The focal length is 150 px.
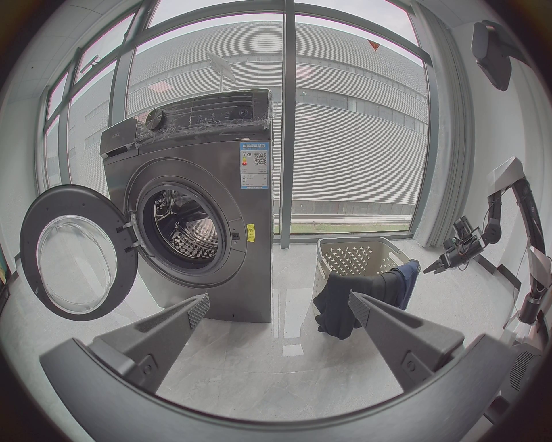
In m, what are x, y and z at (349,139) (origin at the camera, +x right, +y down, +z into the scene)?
(0.552, -0.607, 0.977)

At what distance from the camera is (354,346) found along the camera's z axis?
0.47 meters

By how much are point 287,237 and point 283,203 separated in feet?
0.92

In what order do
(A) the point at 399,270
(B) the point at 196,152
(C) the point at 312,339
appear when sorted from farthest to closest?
(C) the point at 312,339
(A) the point at 399,270
(B) the point at 196,152

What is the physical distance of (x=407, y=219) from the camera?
131.5 cm

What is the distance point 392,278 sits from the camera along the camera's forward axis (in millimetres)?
407

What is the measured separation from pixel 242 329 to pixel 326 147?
1228 millimetres

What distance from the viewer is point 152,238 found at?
0.45m

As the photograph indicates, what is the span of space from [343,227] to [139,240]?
1.43 metres

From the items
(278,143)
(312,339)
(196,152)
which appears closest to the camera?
(196,152)

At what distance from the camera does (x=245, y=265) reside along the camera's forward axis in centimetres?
45.0

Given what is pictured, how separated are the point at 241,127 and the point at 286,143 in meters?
0.67

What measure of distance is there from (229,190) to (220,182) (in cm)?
3.1

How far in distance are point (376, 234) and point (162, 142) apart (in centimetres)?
166.8

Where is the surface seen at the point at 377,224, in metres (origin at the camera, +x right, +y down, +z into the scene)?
(1.017, 0.045, 1.325)

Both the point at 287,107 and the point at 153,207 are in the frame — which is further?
the point at 287,107

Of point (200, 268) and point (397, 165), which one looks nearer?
point (200, 268)

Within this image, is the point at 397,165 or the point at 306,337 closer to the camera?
the point at 306,337

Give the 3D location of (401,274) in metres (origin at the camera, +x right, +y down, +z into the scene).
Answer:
(0.433, 0.190, 0.404)

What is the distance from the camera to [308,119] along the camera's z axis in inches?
36.06

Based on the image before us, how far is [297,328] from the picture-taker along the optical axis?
1.892 feet

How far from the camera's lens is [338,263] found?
0.68 meters

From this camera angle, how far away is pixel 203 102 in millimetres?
270
